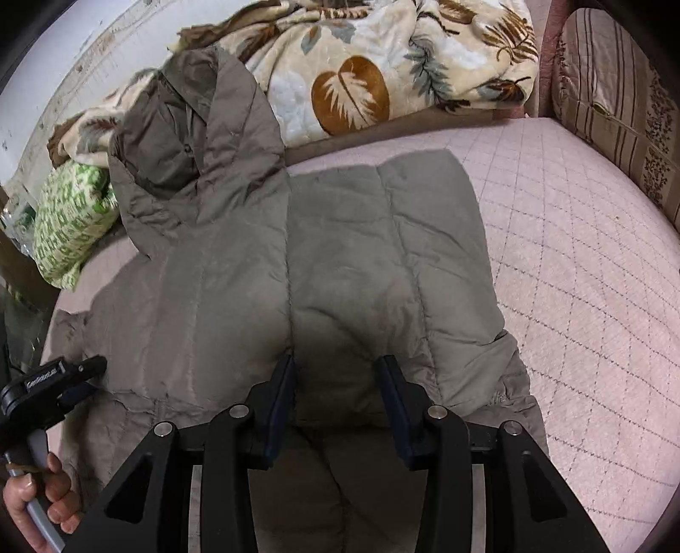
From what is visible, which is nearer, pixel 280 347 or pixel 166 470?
pixel 166 470

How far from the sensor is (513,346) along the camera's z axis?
0.11m

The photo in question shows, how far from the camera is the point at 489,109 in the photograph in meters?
0.28

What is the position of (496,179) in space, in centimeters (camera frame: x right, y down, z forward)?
(17.6, -12.4, 22.6)

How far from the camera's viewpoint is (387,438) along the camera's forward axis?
11.1cm

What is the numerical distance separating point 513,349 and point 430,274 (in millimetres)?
62

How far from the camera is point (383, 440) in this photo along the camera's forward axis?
0.11 m

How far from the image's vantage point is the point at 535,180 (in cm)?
21.1

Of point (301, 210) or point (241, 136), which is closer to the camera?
point (301, 210)

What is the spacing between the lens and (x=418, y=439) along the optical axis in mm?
65

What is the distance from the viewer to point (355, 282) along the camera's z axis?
0.13 meters

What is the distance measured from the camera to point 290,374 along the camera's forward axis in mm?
101

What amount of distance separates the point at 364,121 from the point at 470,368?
0.34m

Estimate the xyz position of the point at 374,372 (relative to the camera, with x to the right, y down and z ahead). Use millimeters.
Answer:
(18, 36, 113)

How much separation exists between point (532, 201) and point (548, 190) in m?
0.04

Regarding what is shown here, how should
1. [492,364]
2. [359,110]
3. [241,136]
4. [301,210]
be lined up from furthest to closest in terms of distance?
[359,110], [241,136], [301,210], [492,364]

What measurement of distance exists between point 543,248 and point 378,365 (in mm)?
182

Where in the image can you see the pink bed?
(595, 297)
